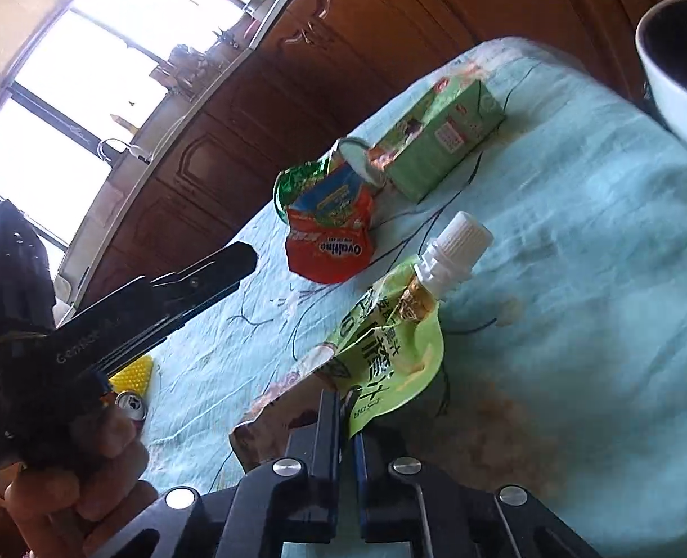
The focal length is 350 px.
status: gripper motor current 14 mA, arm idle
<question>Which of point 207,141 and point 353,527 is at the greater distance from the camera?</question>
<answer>Point 207,141.</answer>
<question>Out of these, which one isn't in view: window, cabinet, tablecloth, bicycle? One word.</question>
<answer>Bicycle</answer>
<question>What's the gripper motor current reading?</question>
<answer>The gripper motor current is 14 mA.</answer>
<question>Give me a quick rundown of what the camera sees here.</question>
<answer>A black gripper is reaching toward a crumpled packet on a table covered with a light blue cloth. More packaging sits farther back on the table, and a hand is holding a black device on the left. Wooden cabinets and a bright window are in the background.</answer>
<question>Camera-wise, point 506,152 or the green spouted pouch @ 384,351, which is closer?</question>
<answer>The green spouted pouch @ 384,351.</answer>
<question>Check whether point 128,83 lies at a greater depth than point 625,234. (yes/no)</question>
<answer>Yes.</answer>
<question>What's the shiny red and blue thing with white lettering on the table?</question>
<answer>It's an Ovaltine packet.</answer>
